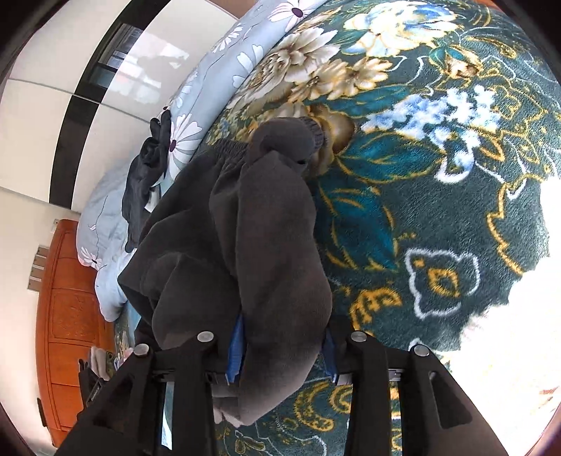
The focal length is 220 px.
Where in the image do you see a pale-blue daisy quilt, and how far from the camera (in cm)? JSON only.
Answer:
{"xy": [105, 225], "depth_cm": 82.1}

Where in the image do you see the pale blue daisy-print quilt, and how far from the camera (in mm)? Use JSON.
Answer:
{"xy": [217, 67], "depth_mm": 365}

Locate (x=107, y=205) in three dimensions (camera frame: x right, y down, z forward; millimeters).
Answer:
(-844, -172, 797)

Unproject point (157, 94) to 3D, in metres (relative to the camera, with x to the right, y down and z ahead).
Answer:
(-0.861, -1.027, 1.073)

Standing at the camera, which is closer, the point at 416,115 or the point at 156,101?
the point at 416,115

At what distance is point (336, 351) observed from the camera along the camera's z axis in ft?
0.235

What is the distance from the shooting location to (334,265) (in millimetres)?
162

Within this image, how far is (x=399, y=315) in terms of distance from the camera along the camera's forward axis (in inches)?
4.72

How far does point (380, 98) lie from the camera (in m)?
0.158

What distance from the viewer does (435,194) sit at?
0.386 ft

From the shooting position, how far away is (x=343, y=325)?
0.284 ft

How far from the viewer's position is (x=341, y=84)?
19.4 centimetres

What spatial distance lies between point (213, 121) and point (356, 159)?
0.377 meters

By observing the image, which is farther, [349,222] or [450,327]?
[349,222]

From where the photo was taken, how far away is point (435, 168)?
119 millimetres

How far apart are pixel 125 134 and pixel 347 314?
1.814 meters

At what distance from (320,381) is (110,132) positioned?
1872 mm

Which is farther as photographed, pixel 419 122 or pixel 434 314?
pixel 419 122

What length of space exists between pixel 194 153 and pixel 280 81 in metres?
0.263
